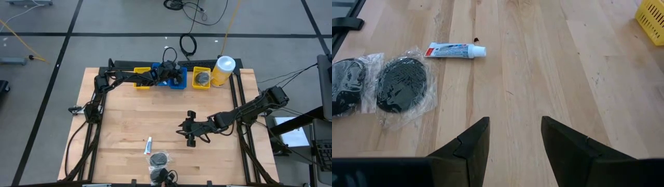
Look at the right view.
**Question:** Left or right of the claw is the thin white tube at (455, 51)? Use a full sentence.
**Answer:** The side of the gripper that the thin white tube at (455, 51) is on is the left.

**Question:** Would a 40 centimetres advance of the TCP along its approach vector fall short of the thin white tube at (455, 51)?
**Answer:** No

